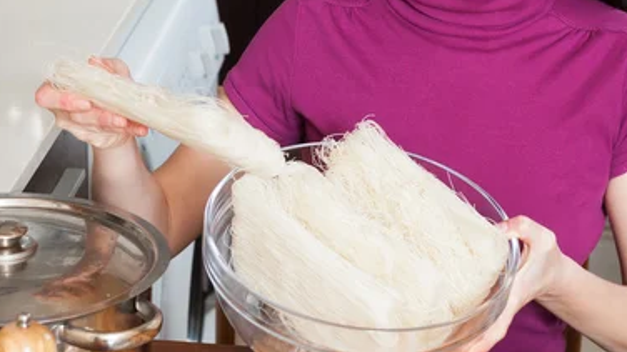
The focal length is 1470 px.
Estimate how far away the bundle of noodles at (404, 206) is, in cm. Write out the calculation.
Edge pixels: (348, 132), (492, 289)
Actual size ≈ 17.7 cm
Size in the image = √((492 - 348)² + (289 - 132)²) = 213 px
Distance from the camera = focal length × actual size / size in the image = 1470 × 17.7 / 213 = 122.2 cm
